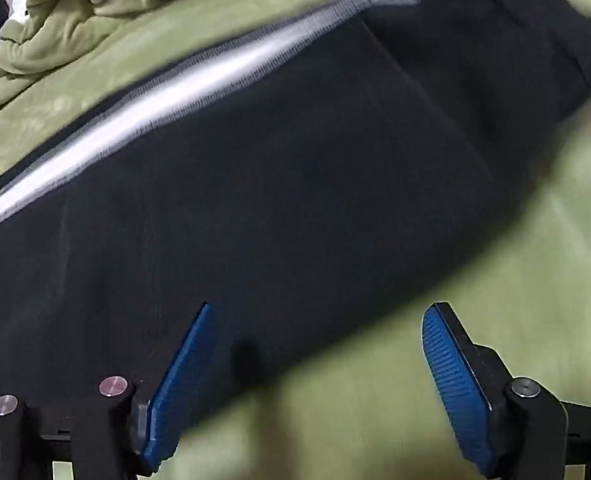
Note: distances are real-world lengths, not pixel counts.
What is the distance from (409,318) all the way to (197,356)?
85mm

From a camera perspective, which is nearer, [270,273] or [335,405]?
[335,405]

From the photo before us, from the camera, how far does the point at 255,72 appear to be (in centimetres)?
22.6

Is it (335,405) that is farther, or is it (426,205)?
(426,205)

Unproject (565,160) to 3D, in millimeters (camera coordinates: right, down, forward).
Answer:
(132, -37, 159)

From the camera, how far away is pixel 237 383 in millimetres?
154

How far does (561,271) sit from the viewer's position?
0.132 m

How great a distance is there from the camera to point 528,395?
7.0cm

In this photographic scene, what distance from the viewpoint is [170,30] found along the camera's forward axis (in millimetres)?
453

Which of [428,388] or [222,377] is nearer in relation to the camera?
[428,388]

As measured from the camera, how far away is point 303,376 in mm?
150

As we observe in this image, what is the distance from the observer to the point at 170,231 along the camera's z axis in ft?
0.630

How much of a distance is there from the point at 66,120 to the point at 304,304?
1.339ft

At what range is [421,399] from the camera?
0.129 m

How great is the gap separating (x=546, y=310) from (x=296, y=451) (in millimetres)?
108

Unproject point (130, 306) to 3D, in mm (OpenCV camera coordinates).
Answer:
(-81, 34, 181)

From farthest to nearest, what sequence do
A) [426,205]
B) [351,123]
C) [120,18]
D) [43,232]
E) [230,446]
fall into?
[120,18], [43,232], [351,123], [426,205], [230,446]

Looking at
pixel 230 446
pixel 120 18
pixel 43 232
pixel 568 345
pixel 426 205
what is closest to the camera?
pixel 568 345

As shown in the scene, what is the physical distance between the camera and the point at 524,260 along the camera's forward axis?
14.2cm

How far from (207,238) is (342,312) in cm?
7.2

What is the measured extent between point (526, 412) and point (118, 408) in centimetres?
8.4

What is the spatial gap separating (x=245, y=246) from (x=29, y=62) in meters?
0.709

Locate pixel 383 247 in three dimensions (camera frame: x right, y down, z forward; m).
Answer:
(0.037, 0.003, 0.161)
